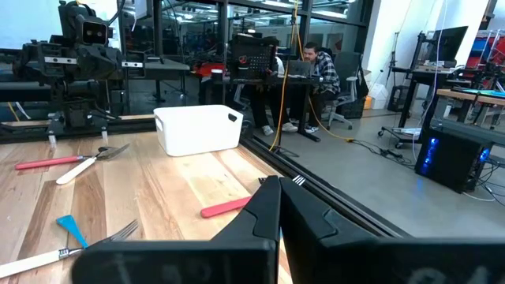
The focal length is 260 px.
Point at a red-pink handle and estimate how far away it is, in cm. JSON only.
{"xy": [43, 162], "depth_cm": 48.5}
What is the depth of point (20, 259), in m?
0.285
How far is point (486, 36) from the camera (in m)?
3.148
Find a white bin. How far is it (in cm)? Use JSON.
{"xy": [199, 129], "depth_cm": 56.8}
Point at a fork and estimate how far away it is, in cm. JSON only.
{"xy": [35, 261], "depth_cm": 27.6}
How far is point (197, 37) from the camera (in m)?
3.732
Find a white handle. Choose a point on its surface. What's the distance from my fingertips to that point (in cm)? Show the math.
Where the fingertips would meet: pixel (281, 185), depth ≈ 10.9 cm
White handle: pixel (76, 170), depth ≈ 46.4 cm
Forward = object depth - fingertip depth = 46.4 - 10.9 = 35.5 cm
Right of the fingertips ≈ -34.2 cm
Down from the fingertips ≈ 3.4 cm
Total distance = √(forward² + right² + down²) = √(35.5² + (-34.2)² + 3.4²) = 49.4 cm
